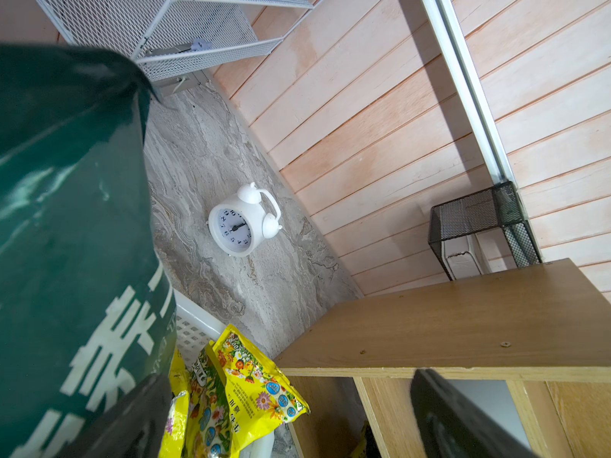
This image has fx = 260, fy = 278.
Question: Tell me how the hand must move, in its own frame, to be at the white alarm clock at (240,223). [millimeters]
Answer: Left: 78 millimeters, down: 75 millimeters and forward: 290 millimeters

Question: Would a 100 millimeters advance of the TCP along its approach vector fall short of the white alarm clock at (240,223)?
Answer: Yes

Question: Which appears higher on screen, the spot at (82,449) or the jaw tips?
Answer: The jaw tips

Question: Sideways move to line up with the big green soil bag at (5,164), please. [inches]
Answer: Left: 2.6 inches

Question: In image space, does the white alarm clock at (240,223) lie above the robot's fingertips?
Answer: Yes

